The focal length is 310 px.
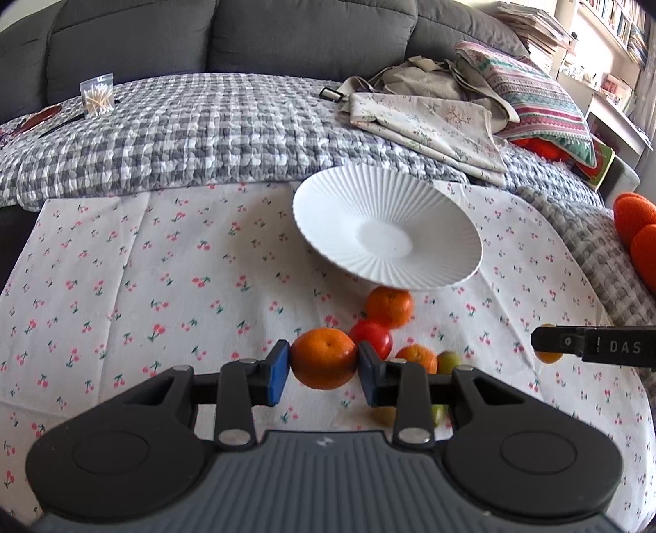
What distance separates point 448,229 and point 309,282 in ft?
0.60

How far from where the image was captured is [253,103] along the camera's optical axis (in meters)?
0.45

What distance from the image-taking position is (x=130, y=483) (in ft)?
0.13

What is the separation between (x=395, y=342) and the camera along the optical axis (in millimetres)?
262

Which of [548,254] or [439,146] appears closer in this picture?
[548,254]

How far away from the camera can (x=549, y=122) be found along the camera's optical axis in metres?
0.50

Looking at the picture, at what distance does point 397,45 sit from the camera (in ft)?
2.27

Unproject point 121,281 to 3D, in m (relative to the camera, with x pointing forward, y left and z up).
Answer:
(0.260, 0.203, -0.006)

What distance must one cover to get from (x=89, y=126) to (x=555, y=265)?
771mm

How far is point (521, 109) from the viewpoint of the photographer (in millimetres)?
517

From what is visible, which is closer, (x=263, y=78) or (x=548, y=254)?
(x=548, y=254)

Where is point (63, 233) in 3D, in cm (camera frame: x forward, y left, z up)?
(28.6, 33.6, 5.4)

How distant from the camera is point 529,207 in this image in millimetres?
429

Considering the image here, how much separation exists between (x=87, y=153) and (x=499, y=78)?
0.85 metres

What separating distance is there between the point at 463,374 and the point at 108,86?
2.226 ft

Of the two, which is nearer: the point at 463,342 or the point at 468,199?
the point at 463,342

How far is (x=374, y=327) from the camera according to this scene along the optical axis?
0.781 ft

